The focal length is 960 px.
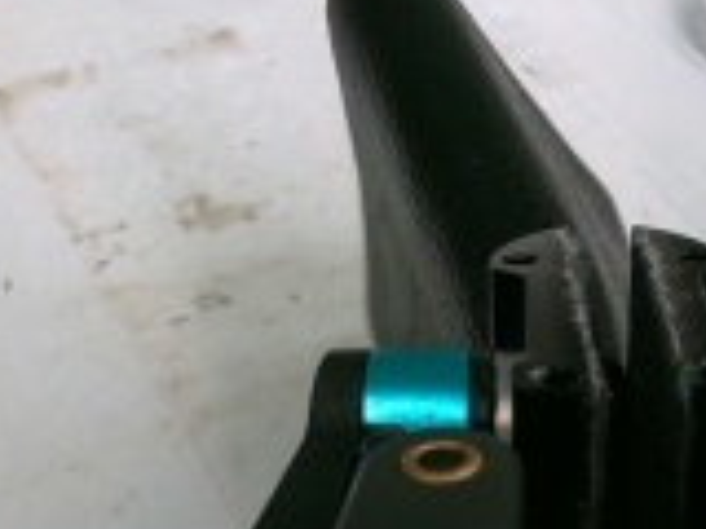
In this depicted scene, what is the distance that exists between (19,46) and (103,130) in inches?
1.74

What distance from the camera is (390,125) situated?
0.17m

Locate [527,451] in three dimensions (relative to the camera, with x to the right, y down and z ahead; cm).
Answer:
(1.6, 1.8, 8.8)

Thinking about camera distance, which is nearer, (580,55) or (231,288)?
(231,288)

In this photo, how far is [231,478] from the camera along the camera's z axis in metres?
0.22

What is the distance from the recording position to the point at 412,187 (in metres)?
0.17

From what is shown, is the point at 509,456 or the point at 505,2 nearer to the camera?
the point at 509,456

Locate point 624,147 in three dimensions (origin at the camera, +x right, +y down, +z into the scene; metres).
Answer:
(0.087, -0.037, 0.301)

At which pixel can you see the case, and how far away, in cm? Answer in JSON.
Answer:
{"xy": [443, 121], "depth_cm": 16.7}

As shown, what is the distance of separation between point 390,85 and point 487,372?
97 millimetres

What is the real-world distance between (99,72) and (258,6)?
0.192 feet

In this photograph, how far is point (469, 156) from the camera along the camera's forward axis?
0.514 feet

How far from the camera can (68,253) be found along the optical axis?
0.872 ft

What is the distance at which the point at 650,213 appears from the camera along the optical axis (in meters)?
0.28

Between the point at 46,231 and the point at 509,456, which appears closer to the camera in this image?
the point at 509,456

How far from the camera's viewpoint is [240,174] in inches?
11.28

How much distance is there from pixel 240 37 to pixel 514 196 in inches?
7.90

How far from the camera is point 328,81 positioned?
31.5cm
